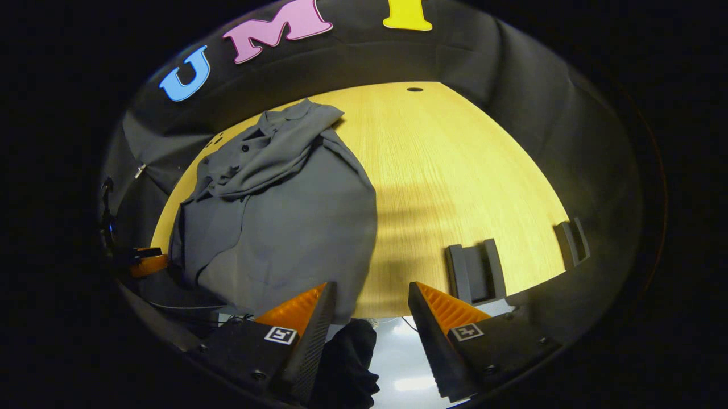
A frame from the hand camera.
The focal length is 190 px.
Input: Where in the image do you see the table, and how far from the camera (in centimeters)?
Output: x=455, y=170, 24.3 cm
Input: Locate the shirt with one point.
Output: x=295, y=227
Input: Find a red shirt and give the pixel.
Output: I can't answer that: there isn't a red shirt in the photo.
